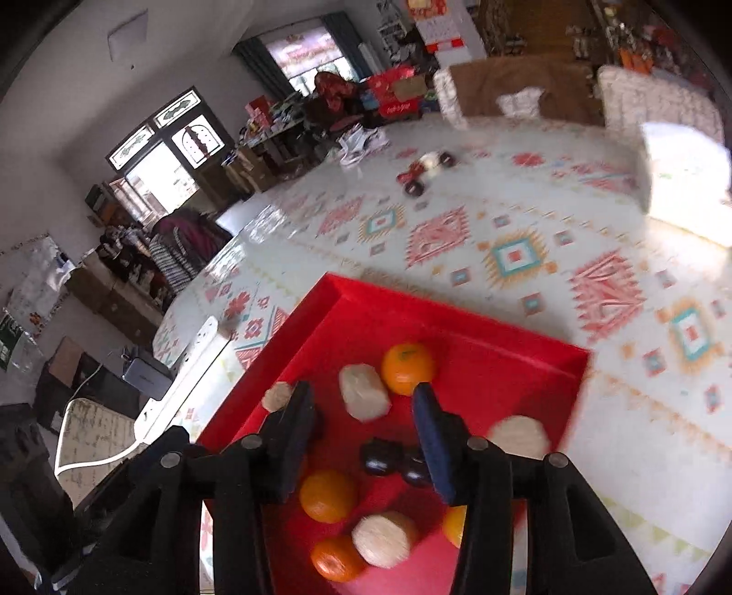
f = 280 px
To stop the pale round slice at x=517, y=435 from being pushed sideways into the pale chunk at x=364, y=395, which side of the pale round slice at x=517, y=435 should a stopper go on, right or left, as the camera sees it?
left
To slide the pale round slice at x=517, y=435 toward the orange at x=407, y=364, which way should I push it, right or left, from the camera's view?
left
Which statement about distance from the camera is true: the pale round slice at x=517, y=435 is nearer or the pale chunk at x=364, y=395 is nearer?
the pale round slice is nearer
